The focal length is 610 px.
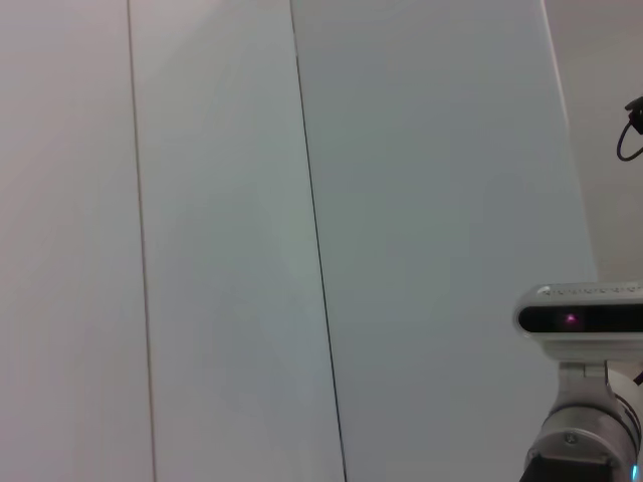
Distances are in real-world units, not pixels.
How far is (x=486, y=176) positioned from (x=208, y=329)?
0.433 m

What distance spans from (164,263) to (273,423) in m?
0.251

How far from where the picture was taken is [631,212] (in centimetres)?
178.8

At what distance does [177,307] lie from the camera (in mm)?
628

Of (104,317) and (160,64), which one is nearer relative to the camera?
(104,317)

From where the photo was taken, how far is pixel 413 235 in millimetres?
868

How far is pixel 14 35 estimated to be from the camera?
51.0 cm

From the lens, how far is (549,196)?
80.5cm

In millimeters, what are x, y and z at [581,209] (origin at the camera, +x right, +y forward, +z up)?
(341, 790, 44)

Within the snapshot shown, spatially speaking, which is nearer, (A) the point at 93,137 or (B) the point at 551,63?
(A) the point at 93,137

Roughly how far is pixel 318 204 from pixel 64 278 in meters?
0.480

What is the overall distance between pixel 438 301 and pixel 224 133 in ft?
1.199

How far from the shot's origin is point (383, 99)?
2.993 feet

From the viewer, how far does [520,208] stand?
2.675 ft

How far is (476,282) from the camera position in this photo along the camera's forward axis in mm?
825

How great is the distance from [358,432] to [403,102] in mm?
479

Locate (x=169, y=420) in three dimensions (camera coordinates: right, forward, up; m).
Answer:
(-0.140, 0.592, -0.170)

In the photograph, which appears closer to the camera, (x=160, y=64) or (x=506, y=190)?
(x=160, y=64)

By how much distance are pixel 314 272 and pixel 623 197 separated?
1286 millimetres

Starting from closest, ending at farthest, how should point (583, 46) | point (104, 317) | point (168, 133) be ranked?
1. point (104, 317)
2. point (168, 133)
3. point (583, 46)

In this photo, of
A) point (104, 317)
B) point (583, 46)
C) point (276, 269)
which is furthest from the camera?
point (583, 46)

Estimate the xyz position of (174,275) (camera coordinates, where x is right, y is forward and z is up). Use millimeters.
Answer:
(-145, 632, -33)

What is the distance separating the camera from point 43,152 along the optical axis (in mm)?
516
